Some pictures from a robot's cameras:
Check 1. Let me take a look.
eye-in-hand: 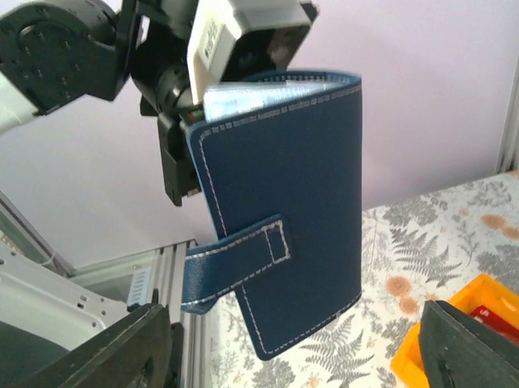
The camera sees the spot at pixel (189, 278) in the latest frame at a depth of 5 inches.
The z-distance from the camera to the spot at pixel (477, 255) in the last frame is 22 inches.
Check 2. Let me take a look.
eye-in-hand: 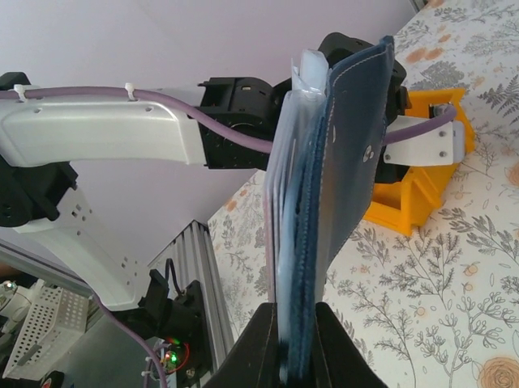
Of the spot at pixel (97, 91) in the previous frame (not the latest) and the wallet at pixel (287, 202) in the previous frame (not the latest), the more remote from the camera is the spot at pixel (97, 91) in the previous frame (not the latest).
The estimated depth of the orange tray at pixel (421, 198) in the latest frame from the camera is 15 inches.
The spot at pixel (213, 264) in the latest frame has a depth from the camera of 28 inches.
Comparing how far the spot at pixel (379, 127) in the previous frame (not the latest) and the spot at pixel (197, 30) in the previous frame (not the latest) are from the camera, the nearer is the spot at pixel (197, 30) in the previous frame (not the latest).
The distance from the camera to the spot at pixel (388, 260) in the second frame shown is 17 inches.
